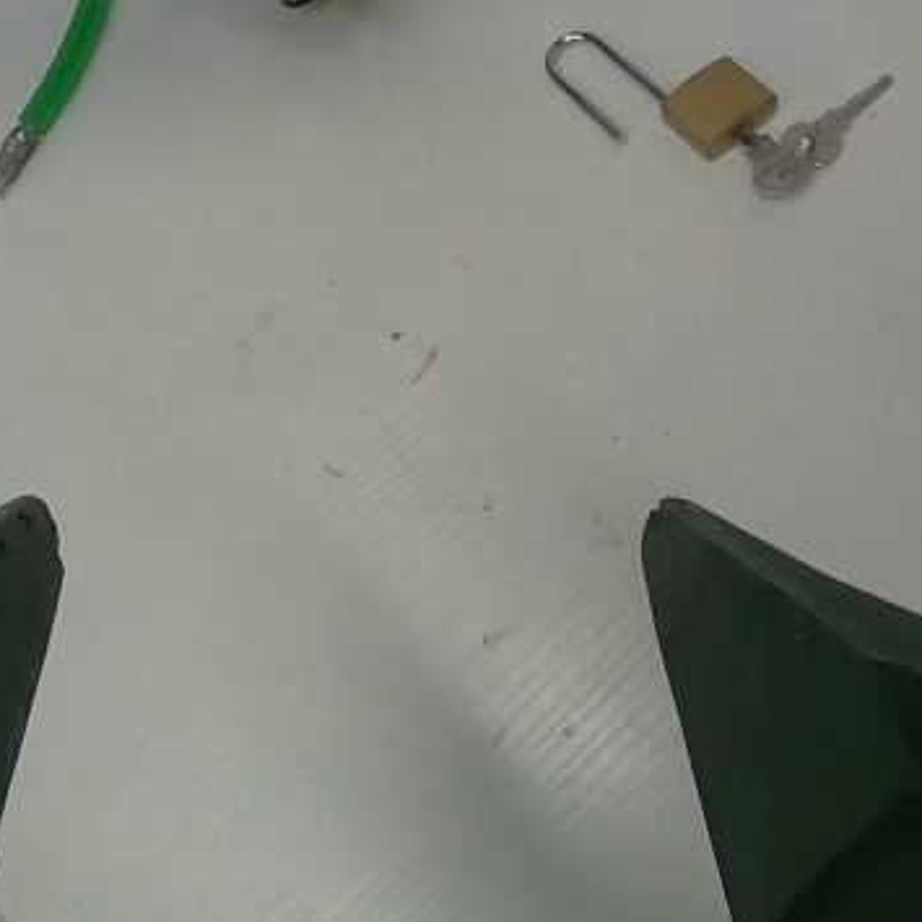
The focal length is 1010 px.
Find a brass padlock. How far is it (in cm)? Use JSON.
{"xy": [725, 102], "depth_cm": 34.4}
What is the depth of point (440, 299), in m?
0.366
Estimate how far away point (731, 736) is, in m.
0.116
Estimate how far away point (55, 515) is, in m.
0.383
